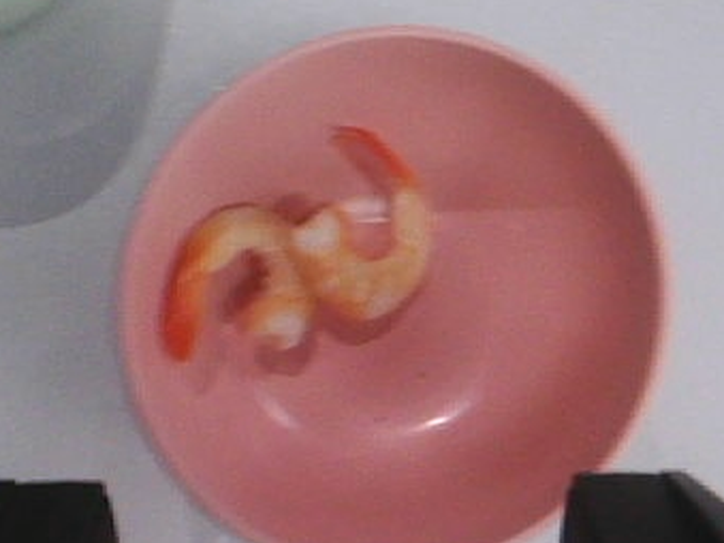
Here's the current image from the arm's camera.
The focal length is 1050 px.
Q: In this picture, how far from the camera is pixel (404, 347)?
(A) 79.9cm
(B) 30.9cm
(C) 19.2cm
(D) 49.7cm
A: (B) 30.9cm
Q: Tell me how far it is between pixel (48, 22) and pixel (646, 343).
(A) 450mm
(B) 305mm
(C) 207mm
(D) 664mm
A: (C) 207mm
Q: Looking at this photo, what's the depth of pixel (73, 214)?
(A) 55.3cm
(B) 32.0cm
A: (B) 32.0cm
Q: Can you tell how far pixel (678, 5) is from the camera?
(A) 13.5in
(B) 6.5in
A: (A) 13.5in
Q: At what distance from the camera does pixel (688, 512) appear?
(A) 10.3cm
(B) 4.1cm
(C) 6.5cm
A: (A) 10.3cm
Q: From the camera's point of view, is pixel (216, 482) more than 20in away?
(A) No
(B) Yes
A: (A) No
